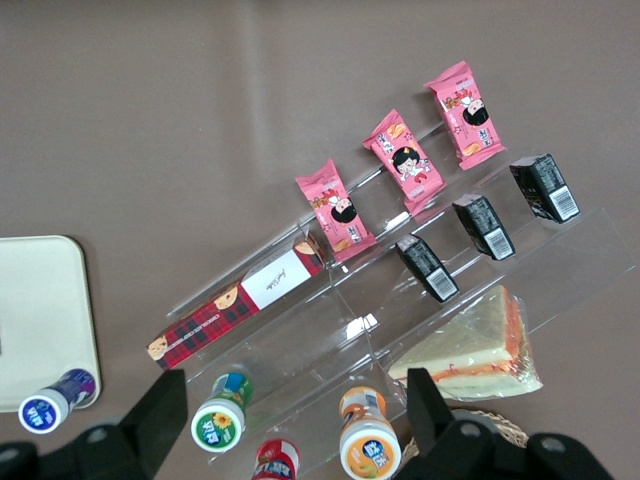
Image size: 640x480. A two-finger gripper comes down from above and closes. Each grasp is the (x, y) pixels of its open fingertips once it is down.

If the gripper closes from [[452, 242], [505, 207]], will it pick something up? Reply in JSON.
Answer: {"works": true}

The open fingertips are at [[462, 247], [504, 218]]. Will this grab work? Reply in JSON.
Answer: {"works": true}

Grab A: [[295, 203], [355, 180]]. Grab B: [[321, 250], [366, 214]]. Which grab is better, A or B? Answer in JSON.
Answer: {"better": "A", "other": "blocked"}

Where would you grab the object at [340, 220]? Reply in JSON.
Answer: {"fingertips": [[307, 208], [350, 187]]}

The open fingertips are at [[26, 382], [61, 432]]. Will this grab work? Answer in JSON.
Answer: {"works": true}

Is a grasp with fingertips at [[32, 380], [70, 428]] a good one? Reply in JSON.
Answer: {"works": true}

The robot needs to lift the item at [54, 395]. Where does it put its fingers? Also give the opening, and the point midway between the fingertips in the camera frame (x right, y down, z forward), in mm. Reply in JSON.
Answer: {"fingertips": [[36, 382], [73, 422]], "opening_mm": 76, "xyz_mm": [-376, 226, 532]}

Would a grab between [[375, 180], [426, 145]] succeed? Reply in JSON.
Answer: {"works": true}

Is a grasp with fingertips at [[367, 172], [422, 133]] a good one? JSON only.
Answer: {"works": true}

